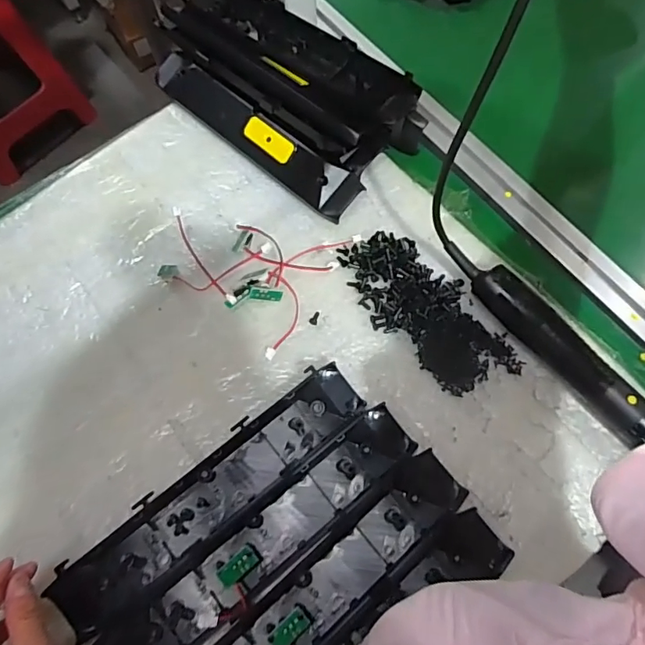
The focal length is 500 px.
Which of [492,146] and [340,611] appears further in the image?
[492,146]

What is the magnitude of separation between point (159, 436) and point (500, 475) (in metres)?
0.287

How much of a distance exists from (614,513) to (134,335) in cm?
39.6

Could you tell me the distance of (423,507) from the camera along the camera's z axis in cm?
40.3

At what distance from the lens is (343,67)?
50.0cm

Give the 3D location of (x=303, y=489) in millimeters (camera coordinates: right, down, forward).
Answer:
(-16, 136, 411)

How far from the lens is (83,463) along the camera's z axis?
0.423 m

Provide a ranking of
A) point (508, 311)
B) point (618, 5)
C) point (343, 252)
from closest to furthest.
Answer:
point (508, 311), point (343, 252), point (618, 5)

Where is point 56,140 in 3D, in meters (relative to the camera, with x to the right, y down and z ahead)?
(-0.822, -0.564, 1.556)

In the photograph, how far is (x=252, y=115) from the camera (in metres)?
0.518

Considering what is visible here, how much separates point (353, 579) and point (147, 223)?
382mm

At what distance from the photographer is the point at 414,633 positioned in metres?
0.260

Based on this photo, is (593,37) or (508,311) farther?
(593,37)

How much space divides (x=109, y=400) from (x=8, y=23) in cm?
137.1

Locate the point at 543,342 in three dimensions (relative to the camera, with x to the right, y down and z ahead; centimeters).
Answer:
(18.8, 1.7, 43.2)

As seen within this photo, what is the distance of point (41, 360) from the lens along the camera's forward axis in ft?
1.503

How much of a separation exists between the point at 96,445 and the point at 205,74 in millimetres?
390

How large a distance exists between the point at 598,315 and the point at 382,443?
240 mm

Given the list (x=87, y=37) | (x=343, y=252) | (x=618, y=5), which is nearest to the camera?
(x=343, y=252)

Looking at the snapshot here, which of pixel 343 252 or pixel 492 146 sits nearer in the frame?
pixel 343 252

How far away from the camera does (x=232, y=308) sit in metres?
0.470

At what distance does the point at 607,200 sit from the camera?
20.70 inches

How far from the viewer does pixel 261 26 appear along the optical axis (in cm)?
52.0
